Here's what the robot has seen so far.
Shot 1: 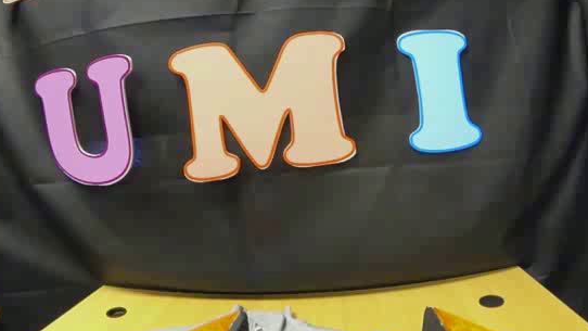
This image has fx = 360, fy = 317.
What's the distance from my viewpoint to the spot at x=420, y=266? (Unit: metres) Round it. 0.77 metres
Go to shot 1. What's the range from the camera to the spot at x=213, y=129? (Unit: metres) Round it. 0.75 metres
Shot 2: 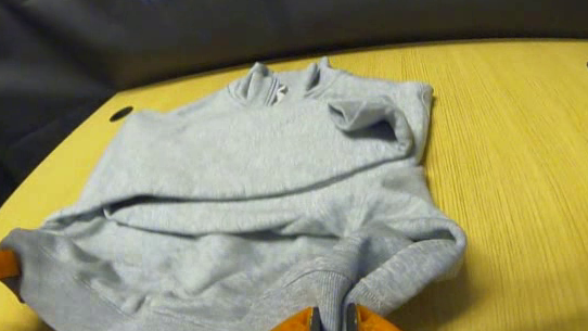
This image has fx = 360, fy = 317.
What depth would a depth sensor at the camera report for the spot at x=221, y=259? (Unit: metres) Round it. 0.26 metres
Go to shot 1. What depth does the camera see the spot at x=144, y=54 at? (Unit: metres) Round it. 0.72 metres
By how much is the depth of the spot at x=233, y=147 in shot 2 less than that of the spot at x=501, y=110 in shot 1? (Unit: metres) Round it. 0.36 metres
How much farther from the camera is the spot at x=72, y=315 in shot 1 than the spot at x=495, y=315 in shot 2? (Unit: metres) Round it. 0.46 metres
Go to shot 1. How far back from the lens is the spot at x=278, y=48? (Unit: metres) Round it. 0.73 metres
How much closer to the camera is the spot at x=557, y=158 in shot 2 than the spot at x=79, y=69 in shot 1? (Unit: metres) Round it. 0.42 metres
